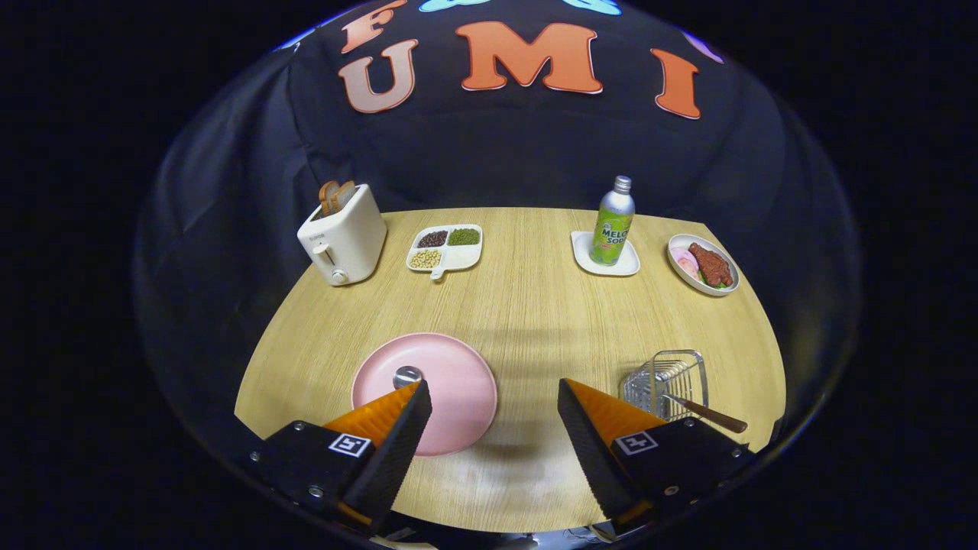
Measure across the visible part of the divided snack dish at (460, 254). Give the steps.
Real size: about 16.4 cm
Edges: (406, 255), (482, 248)
Apparent size = sqrt((482 - 406)^2 + (255 - 248)^2) = 76 px
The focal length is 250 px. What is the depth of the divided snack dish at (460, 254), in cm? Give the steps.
Distance = focal length * real size / apparent size = 250 * 16.4 / 76 = 53.9 cm
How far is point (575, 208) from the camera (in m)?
0.69
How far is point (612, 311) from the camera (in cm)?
38.0
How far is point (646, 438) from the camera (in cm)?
6.1
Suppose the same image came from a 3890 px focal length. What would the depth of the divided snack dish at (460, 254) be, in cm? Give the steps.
Distance = focal length * real size / apparent size = 3890 * 16.4 / 76 = 839.4 cm
